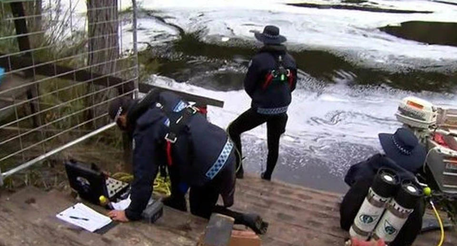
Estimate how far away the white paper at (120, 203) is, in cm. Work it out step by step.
Edges: (112, 207), (130, 199)
Physical size ≈ 12.7 cm
Size in the image = √((130 - 112)² + (207 - 199)²) = 20 px
Focal length ≈ 480 px
Depth = focal length · physical size / size in the image = 480 · 12.7 / 20 = 304.8 cm
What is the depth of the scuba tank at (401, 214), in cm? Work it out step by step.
Edges: (419, 189), (389, 245)
Physical size ≈ 36.8 cm
Size in the image = √((419 - 389)² + (245 - 189)²) = 64 px
Depth = focal length · physical size / size in the image = 480 · 36.8 / 64 = 276.0 cm
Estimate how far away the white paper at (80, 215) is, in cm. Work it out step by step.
Edges: (56, 214), (112, 221)
Physical size ≈ 33.9 cm
Size in the image = √((112 - 56)² + (221 - 214)²) = 56 px
Depth = focal length · physical size / size in the image = 480 · 33.9 / 56 = 290.6 cm
